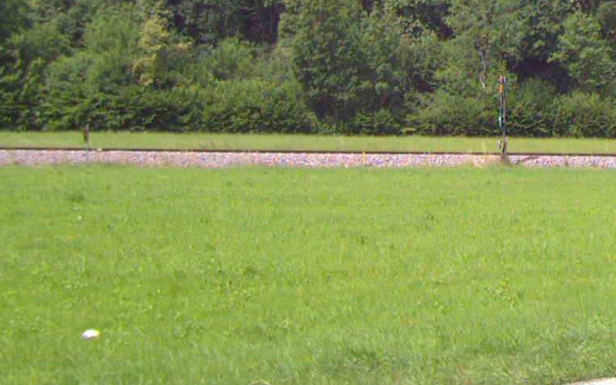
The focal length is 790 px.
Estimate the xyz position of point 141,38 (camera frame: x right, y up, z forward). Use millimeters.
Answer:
(-14781, 13548, 74864)

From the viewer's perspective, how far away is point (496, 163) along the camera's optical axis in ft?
124

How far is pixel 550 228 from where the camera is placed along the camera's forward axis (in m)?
16.4

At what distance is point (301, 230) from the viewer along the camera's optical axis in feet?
55.0

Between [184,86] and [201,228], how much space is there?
58.7 meters

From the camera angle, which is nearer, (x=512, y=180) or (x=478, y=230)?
(x=478, y=230)

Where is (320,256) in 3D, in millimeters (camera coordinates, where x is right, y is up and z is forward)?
(239, -1013, 13297)

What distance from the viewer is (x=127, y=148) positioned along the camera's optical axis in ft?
138

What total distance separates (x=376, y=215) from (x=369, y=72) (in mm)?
58917

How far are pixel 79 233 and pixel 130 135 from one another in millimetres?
36204

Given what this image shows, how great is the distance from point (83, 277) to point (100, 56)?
211ft

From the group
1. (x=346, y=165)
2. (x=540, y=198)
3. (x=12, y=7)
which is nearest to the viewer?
(x=540, y=198)

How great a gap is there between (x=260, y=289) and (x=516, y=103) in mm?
69358

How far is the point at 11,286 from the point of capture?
1111cm

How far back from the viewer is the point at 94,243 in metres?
14.9

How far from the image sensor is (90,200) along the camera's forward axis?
21288mm

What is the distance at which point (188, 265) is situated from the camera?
12.2 metres

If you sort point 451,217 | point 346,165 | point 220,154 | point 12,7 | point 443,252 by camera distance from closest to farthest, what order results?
point 443,252 < point 451,217 < point 346,165 < point 220,154 < point 12,7

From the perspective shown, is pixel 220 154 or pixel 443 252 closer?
pixel 443 252

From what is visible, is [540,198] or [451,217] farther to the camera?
[540,198]

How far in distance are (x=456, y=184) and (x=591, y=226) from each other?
1004 cm

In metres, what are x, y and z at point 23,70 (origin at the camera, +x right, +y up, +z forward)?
(-24.38, 10.30, 73.91)

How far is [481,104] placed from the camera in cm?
7652
